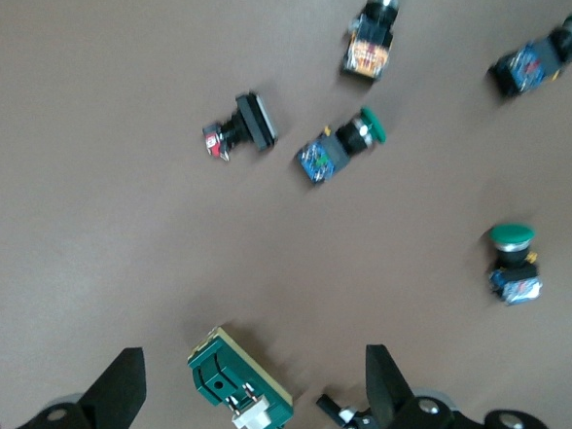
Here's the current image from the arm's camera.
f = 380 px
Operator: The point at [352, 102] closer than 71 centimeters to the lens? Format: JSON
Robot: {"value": true}
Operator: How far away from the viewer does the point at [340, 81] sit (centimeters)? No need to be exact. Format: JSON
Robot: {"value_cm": 35}
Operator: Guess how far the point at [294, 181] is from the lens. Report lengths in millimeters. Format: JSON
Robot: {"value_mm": 367}
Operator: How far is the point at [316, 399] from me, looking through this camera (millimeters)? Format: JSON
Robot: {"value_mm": 424}
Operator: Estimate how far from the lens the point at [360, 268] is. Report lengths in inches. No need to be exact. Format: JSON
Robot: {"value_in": 15}
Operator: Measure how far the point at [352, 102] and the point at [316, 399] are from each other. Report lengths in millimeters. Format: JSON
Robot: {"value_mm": 323}
